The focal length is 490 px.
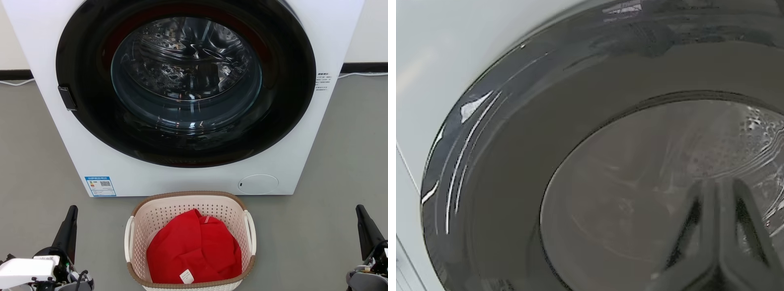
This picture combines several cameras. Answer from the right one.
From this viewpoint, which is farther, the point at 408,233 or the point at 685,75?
the point at 408,233

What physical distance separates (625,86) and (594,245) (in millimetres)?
216

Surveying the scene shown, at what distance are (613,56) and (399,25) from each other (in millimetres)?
182

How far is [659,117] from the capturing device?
0.462 meters

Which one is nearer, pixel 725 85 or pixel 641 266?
pixel 725 85

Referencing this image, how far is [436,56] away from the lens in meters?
0.446

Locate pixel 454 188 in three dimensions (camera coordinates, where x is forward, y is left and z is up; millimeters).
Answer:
(454, 112, -37)

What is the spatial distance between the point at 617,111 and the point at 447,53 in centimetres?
14.9

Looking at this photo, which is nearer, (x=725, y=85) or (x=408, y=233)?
(x=725, y=85)

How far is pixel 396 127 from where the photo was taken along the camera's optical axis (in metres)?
0.491

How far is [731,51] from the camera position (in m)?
0.364

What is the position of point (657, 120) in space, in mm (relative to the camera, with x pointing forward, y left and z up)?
(463, -64, 25)

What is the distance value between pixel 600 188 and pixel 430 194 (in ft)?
0.494

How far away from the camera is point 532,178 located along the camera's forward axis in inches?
17.79

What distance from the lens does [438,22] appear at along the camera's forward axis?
0.429m

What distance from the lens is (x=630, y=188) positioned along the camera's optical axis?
1.674ft

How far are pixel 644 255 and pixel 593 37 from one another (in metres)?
0.274

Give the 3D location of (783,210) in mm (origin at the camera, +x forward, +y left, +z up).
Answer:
(503, -210, -72)

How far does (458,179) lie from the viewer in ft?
1.469

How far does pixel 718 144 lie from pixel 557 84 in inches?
7.09

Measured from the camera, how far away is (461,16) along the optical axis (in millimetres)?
423
